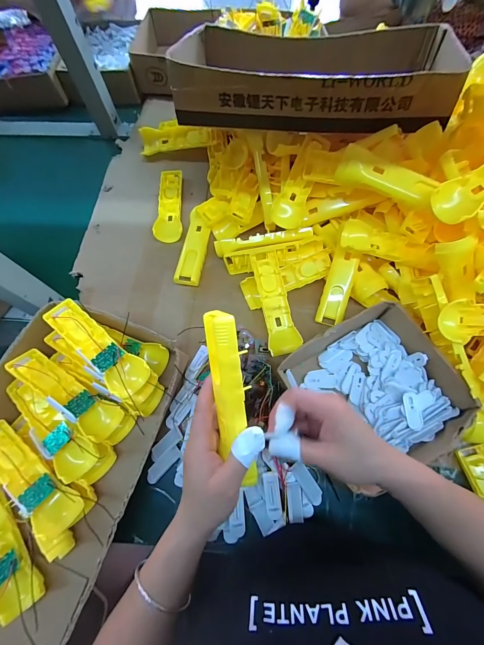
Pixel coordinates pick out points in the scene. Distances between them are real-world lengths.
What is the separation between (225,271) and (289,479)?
1.116ft

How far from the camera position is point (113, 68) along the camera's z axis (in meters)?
0.619

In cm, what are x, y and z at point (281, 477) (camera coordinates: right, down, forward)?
(5.1, 20.2, 37.8)

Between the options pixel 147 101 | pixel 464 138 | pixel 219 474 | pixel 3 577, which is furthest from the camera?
pixel 147 101

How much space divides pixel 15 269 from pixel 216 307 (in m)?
0.289

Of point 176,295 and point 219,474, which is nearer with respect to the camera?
point 219,474

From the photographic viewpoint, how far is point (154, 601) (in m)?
0.252

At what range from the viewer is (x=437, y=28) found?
462 millimetres

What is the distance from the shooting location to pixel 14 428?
15.77 inches

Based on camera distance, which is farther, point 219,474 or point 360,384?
point 360,384

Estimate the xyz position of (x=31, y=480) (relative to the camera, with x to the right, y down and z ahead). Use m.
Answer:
(-0.258, 0.193, 0.355)

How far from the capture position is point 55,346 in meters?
0.408

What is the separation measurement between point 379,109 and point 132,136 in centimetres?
49.5

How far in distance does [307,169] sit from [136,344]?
0.363 meters

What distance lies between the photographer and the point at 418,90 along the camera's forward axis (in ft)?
1.247

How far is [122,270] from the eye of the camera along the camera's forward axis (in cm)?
53.0

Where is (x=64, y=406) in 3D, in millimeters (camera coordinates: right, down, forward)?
(-225, 106, 368)

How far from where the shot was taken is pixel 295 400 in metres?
0.276

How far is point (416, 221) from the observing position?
0.408m

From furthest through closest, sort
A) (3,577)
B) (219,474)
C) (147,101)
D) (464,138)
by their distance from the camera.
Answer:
1. (147,101)
2. (464,138)
3. (3,577)
4. (219,474)

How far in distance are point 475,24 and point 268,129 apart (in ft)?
2.352

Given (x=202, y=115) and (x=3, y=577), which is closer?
(x=3, y=577)

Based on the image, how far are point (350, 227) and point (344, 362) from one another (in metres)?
0.204
